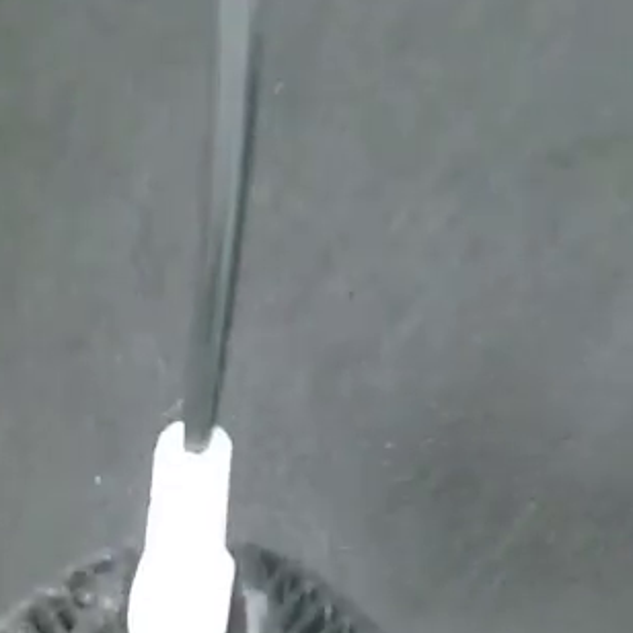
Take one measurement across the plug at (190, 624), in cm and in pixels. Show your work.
Actual span ≈ 1.3 cm
Opposite edges: (129, 616), (226, 629)
Span in the image = √((226 − 129)² + (629 − 616)²) = 98 px
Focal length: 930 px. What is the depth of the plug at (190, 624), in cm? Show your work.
Distance = focal length × actual span ÷ span in the image = 930 × 1.3 ÷ 98 = 12.3 cm
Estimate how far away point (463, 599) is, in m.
0.190
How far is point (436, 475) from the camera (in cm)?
18.3
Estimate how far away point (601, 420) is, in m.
0.180
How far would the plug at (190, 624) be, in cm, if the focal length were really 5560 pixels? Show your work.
Distance = focal length × actual span ÷ span in the image = 5560 × 1.3 ÷ 98 = 73.8 cm
